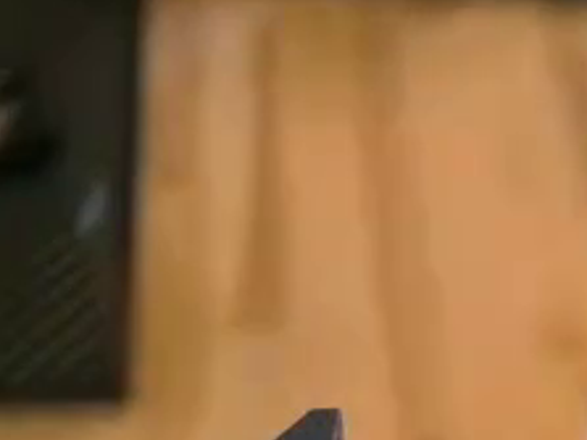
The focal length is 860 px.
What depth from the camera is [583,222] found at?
51.5 centimetres

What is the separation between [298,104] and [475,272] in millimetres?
156

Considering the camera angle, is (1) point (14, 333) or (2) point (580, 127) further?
(2) point (580, 127)

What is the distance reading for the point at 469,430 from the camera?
0.43 metres

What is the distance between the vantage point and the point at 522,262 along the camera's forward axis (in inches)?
19.40

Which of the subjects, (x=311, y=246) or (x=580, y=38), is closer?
(x=311, y=246)

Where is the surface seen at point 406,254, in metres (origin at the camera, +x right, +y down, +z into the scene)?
(0.066, 0.020, 0.489)

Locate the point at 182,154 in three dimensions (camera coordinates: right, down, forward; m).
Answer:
(-0.062, -0.037, 0.517)

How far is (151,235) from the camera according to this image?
480mm

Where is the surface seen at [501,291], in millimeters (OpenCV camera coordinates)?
(120, 40, 480)

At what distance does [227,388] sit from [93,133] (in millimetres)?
178

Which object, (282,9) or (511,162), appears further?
(282,9)

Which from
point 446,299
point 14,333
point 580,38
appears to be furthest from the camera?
point 580,38

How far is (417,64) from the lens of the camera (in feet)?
1.91

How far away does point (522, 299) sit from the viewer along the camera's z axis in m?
0.48

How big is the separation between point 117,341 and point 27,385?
0.05 metres

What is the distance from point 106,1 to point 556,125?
0.30 metres

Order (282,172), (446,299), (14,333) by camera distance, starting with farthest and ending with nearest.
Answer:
(282,172), (446,299), (14,333)

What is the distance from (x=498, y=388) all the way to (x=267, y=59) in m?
0.26

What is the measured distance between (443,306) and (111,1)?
29.2cm

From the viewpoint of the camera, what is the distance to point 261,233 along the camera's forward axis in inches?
19.22

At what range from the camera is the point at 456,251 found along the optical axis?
0.49m

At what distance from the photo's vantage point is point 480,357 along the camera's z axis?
452 millimetres
